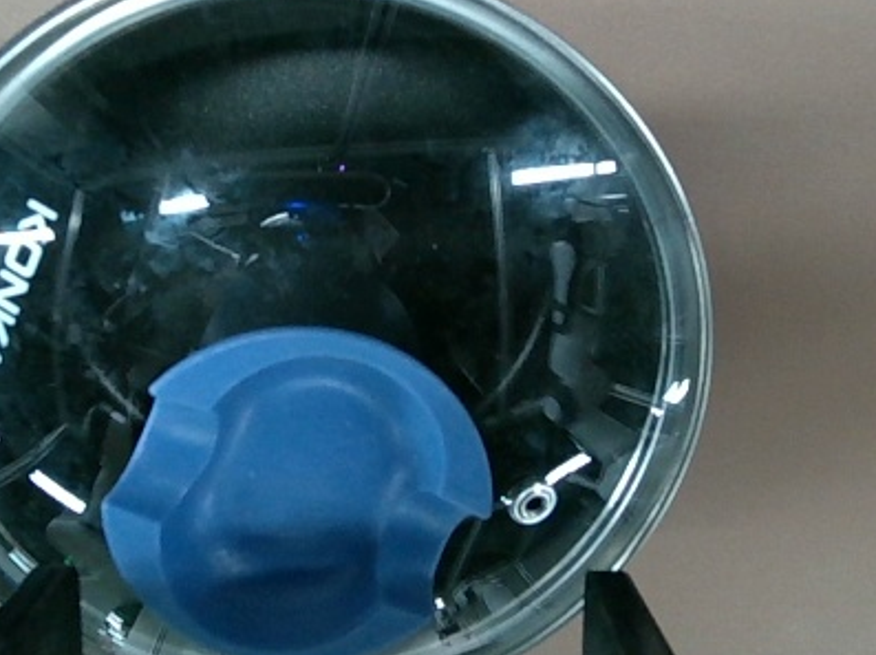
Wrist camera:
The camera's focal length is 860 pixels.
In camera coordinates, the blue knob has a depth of fourteen centimetres.
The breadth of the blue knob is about six centimetres.
